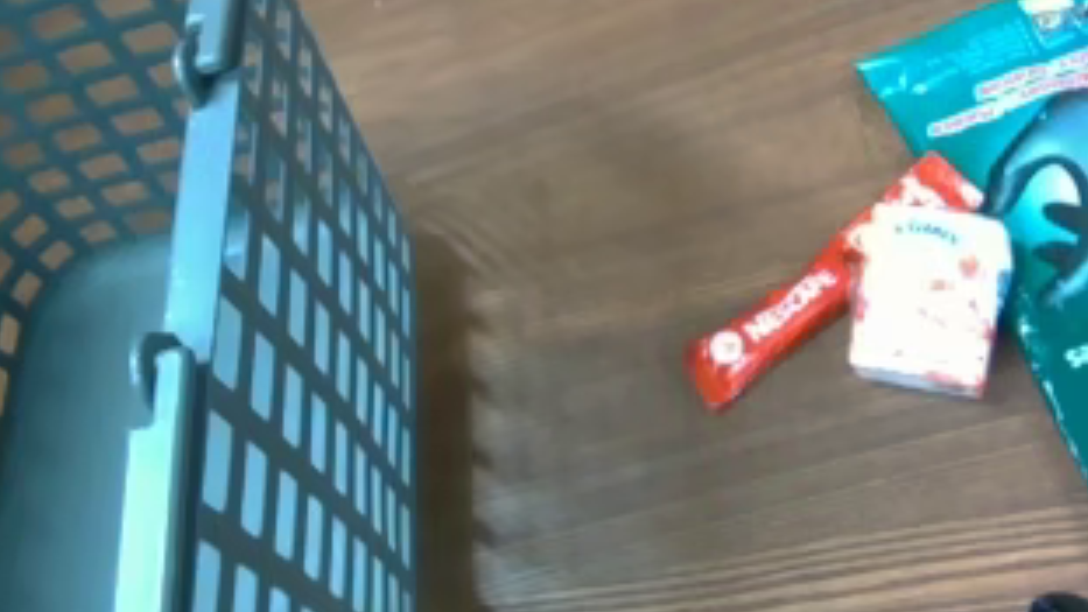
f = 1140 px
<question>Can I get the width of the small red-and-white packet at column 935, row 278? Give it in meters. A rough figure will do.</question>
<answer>0.06 meters.</answer>
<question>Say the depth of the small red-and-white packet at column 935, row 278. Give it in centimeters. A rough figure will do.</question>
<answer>48 centimeters.</answer>
